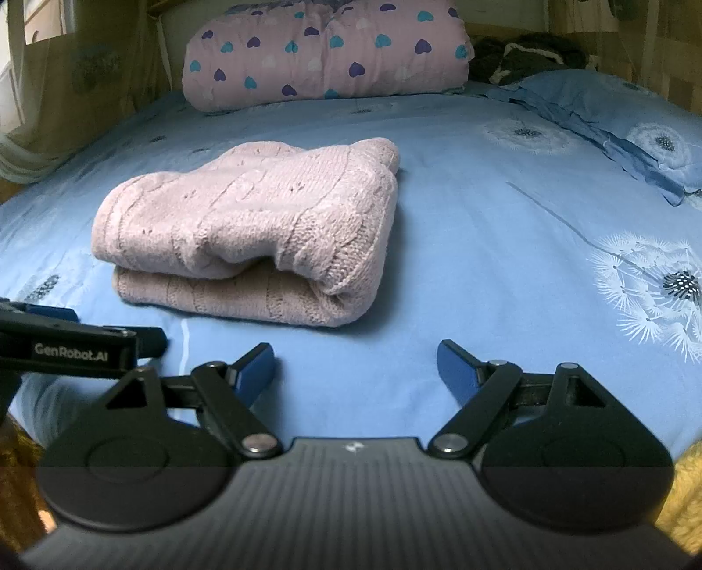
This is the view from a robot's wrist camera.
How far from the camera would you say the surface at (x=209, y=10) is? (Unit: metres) Somewhere near 1.063 metres.
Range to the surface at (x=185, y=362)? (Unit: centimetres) Roughly 16.1 centimetres.
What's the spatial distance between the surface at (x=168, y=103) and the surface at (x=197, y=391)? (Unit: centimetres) I get 172.1 centimetres.
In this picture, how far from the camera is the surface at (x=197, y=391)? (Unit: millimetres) 80 millimetres, roughly.
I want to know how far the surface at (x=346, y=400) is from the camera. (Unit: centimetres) Looks like 14.1 centimetres.
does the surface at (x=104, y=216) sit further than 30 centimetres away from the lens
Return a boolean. False
